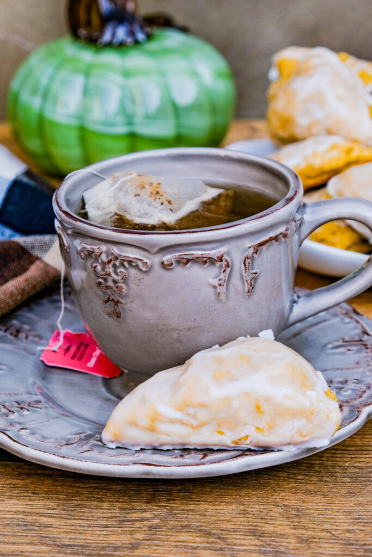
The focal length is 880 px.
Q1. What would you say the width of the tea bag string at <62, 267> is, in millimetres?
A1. 1 mm.

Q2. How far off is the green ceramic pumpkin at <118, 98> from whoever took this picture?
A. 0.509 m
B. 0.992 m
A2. A

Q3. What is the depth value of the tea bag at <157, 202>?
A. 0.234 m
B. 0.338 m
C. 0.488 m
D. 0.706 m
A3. B

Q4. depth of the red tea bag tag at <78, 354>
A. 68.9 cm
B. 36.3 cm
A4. B

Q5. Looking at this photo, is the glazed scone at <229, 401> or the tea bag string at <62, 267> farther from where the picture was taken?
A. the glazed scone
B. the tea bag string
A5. B

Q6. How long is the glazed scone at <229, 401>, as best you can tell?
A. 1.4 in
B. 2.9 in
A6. B

